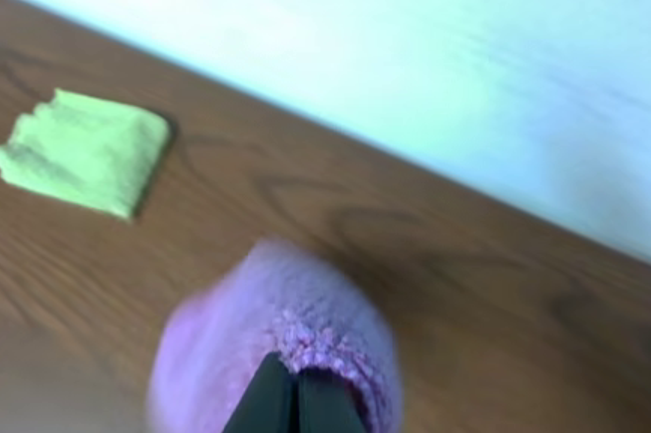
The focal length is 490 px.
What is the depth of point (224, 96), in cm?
60.8
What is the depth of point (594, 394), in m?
0.450
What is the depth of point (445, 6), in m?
0.429
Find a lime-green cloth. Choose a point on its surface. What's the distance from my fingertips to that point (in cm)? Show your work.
Where the fingertips would meet: pixel (290, 390), depth ≈ 9.5 cm
Lime-green cloth: pixel (80, 152), depth ≈ 52.5 cm
Ahead = object depth - fingertip depth = 52.5 - 9.5 = 43.0 cm
Right of the fingertips ≈ -22.8 cm
Down from the fingertips ≈ -9.8 cm
Total distance = sqrt(ahead^2 + right^2 + down^2) = sqrt(43.0^2 + (-22.8)^2 + (-9.8)^2) = 49.6 cm
